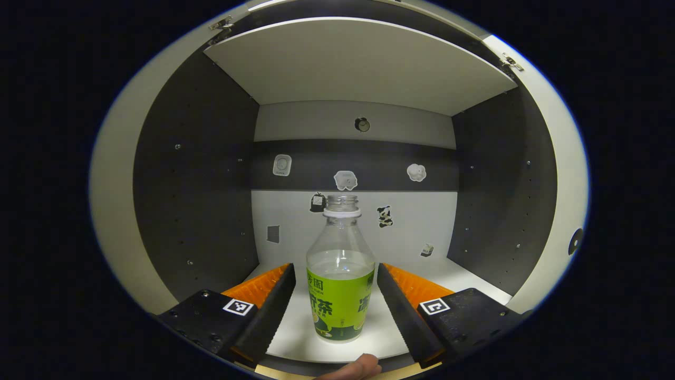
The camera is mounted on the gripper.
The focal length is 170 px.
further back: pixel column 423, row 100 or pixel column 270, row 84: Pixel column 423, row 100
lens-to-pixel column 440, row 172 distance: 0.33 meters
depth of pixel column 443, row 93: 0.23 meters
pixel column 347, row 288 camera distance: 0.11 meters
distance camera to pixel column 402, row 307: 0.08 meters
pixel column 277, row 211 observed depth: 0.31 meters
